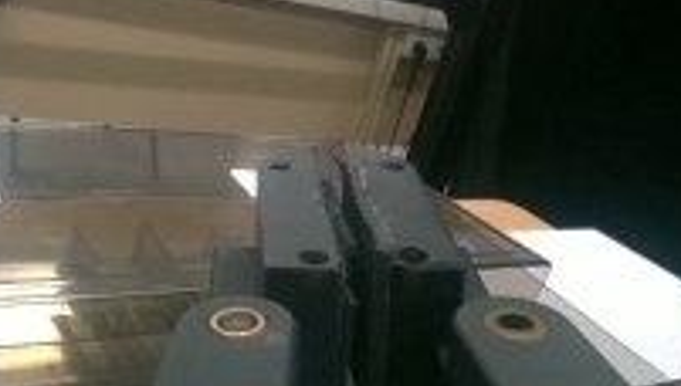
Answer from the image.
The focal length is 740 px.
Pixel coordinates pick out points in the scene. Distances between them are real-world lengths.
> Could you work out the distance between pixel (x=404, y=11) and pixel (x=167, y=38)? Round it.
0.6 meters
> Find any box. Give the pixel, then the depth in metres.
(x=45, y=235), 0.2 meters
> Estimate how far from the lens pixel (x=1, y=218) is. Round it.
0.2 meters
